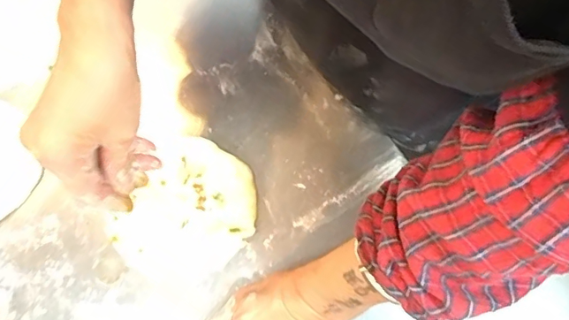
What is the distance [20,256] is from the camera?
0.446 m

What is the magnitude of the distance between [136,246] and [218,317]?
98 mm

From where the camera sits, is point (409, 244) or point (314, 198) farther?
point (314, 198)

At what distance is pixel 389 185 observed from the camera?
31.3 centimetres

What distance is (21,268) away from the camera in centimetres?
44.4

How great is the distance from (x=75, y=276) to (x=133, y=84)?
215 millimetres

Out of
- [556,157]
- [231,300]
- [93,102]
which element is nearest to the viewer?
[556,157]

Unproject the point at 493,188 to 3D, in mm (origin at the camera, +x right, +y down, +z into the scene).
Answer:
(92, 13, 221)

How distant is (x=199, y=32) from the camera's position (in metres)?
0.491

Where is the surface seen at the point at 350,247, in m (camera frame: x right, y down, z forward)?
(0.046, 0.061, 0.353)

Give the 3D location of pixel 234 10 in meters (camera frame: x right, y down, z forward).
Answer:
(-0.051, -0.154, 0.499)

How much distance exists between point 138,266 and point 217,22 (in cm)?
24.9

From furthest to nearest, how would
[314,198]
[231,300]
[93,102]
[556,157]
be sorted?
[314,198]
[231,300]
[93,102]
[556,157]

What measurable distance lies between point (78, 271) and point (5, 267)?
0.069 m

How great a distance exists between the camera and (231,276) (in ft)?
1.442

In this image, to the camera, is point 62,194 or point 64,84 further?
point 62,194

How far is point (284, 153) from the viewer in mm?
463

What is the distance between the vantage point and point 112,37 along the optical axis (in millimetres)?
300

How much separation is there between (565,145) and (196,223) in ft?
1.021

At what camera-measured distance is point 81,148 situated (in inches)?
11.84

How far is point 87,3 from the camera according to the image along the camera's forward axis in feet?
0.953

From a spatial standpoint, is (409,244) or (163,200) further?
(163,200)

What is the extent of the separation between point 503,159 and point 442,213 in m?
0.050
